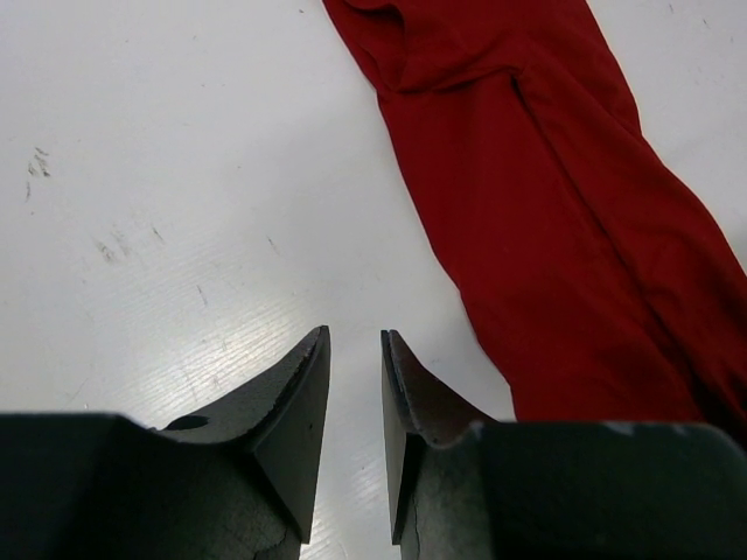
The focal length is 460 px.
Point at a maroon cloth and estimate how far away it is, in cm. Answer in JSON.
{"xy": [600, 280], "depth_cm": 36.0}
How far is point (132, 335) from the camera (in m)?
0.33
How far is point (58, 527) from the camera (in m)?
0.03
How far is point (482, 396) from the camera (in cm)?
34.6
